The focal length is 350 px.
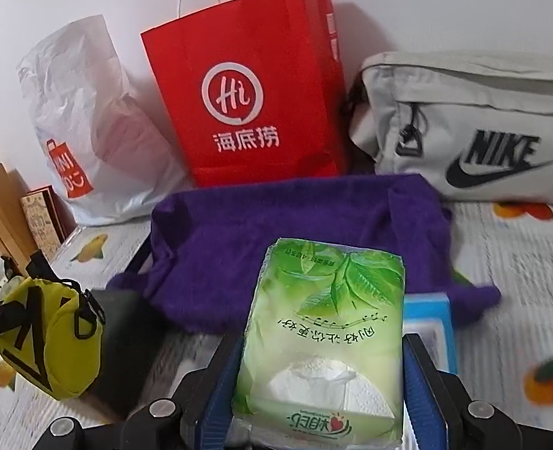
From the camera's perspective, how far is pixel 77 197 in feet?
1.651

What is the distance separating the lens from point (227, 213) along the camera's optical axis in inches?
18.71

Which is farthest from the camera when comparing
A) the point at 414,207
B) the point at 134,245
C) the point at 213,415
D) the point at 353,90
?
the point at 134,245

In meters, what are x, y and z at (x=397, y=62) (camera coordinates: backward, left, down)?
(-0.355, -0.131, -0.188)

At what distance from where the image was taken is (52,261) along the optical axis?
1.756 feet

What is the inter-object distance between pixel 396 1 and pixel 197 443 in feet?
1.714

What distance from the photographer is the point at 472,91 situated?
1.083 ft

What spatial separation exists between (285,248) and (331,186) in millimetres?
303

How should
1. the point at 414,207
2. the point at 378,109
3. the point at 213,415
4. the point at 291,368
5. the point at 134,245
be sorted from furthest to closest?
the point at 134,245 → the point at 378,109 → the point at 414,207 → the point at 291,368 → the point at 213,415

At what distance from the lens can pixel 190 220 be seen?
48.3cm

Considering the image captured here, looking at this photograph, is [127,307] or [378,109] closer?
[127,307]

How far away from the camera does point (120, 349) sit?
0.275 metres

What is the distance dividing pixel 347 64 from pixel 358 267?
1.415ft

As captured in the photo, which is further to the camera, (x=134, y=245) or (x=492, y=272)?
(x=134, y=245)

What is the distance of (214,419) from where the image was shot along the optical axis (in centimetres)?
7.7

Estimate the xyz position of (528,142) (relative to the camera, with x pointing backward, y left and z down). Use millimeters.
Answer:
(-317, -279, -100)

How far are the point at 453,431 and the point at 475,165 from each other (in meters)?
0.366

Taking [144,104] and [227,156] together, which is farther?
[144,104]

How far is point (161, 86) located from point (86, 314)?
361mm

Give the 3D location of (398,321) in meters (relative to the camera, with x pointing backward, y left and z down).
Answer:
(-0.112, -0.041, 0.033)

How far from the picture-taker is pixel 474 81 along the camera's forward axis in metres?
0.328

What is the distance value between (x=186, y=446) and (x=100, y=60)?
1.630 feet

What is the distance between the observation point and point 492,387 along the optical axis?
0.210 m
